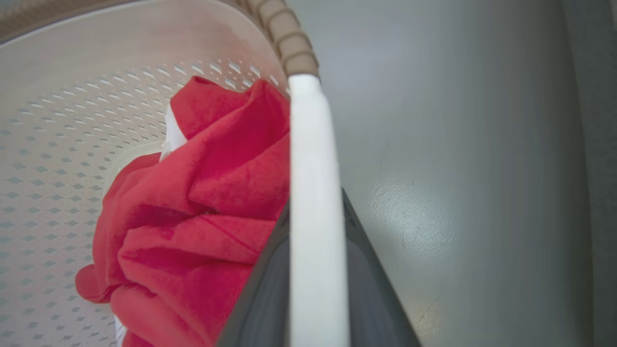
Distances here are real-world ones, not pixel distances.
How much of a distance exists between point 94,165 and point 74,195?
35 mm

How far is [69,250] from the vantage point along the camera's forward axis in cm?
21.9

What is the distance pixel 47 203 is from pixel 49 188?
0.048 ft

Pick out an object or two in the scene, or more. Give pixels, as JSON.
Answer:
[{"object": "handle", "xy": [311, 168]}]

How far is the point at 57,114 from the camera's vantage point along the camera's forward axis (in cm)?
19.2

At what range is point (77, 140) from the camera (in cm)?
21.5

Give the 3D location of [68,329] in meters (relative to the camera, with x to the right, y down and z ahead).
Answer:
(-0.213, 0.140, 0.194)

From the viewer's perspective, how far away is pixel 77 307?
20.7 cm

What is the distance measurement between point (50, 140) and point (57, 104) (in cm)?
3.9

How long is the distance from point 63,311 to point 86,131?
0.542 ft

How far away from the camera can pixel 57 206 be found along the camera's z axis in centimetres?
21.6

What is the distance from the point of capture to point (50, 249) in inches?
8.17

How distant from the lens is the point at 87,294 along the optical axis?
20.9 centimetres

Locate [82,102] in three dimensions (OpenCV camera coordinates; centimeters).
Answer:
(-19.4, -5.9, 19.4)

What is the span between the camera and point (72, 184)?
225 mm
